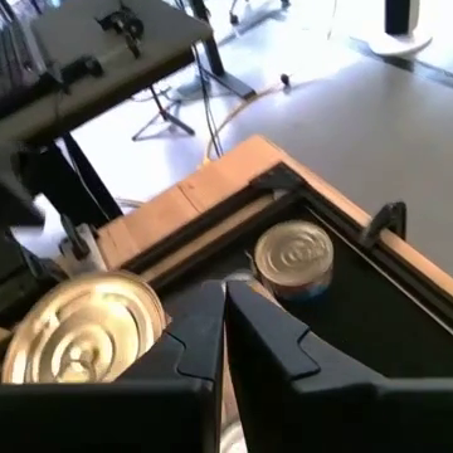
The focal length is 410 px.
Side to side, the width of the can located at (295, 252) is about 8.6 centimeters.
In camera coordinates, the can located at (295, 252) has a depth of 47.0 centimeters.
